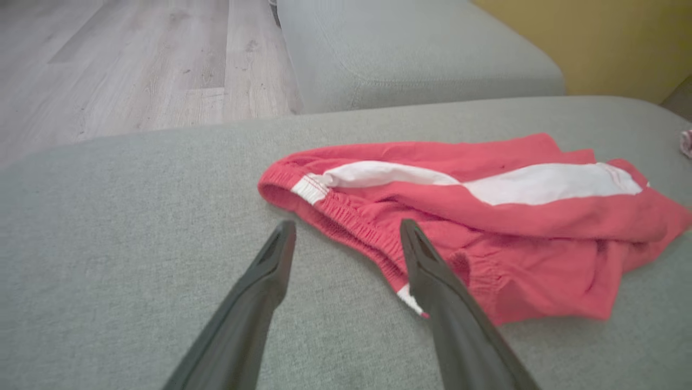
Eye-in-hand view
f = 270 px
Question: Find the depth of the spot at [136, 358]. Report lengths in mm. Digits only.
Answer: 141

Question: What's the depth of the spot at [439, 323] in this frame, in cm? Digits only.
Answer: 7.1

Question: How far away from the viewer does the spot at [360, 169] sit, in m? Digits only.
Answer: 0.198

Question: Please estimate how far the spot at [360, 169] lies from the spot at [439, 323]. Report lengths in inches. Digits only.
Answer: 5.6

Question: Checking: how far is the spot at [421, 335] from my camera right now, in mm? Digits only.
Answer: 161

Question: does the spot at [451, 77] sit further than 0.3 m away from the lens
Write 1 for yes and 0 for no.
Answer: 1

